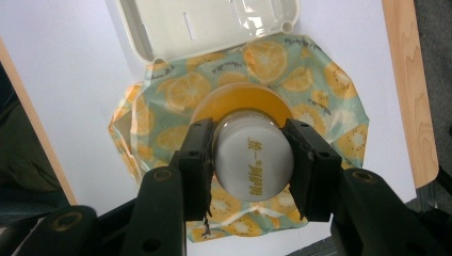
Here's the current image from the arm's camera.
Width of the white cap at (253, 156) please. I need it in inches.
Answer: 1.2 in
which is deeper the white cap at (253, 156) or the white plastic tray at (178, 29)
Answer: The white plastic tray
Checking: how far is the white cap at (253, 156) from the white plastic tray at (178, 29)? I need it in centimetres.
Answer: 25.8 cm
